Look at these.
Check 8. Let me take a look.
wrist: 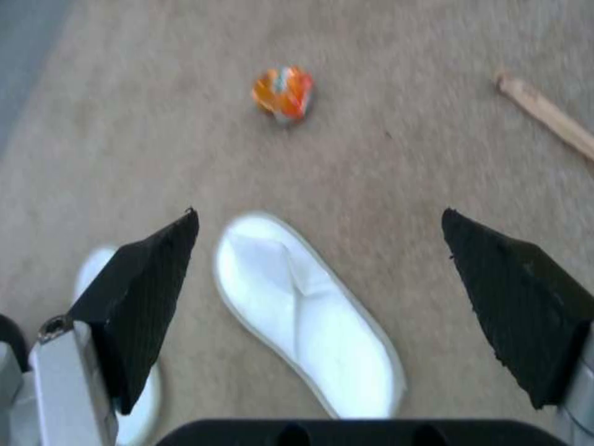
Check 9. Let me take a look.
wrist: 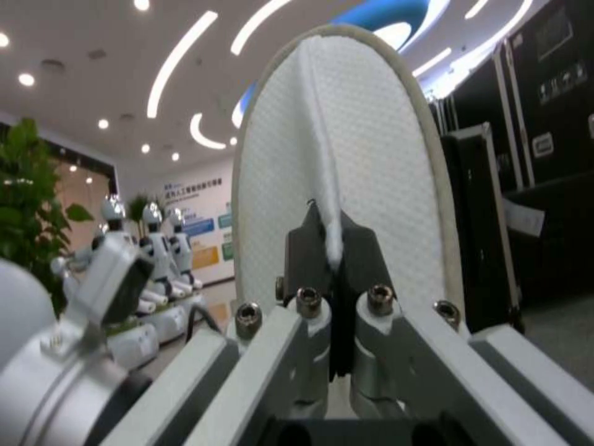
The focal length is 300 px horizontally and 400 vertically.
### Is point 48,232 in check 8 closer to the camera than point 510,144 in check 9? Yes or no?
yes

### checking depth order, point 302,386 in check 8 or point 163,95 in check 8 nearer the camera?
point 302,386 in check 8

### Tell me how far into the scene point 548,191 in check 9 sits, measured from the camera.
roughly 55.7 inches

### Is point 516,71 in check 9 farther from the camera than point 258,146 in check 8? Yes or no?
yes

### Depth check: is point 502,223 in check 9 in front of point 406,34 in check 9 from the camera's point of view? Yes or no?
yes

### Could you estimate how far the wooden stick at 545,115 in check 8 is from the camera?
roughly 12.5 inches

